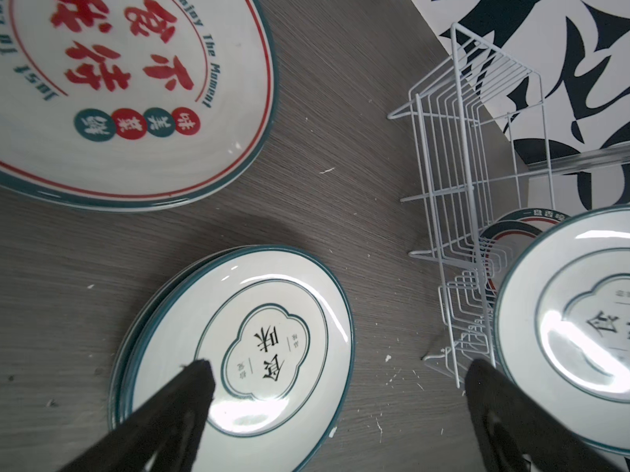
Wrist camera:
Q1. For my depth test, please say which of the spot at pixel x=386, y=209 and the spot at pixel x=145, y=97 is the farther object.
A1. The spot at pixel x=386, y=209.

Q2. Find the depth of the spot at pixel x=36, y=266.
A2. 17.2 centimetres.

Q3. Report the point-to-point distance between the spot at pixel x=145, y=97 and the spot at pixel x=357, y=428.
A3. 35.9 centimetres.

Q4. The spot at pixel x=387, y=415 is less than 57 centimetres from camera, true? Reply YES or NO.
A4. YES.

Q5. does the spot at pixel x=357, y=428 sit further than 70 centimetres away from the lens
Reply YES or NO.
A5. NO.

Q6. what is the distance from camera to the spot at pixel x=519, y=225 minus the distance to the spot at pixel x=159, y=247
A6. 19.3 centimetres.

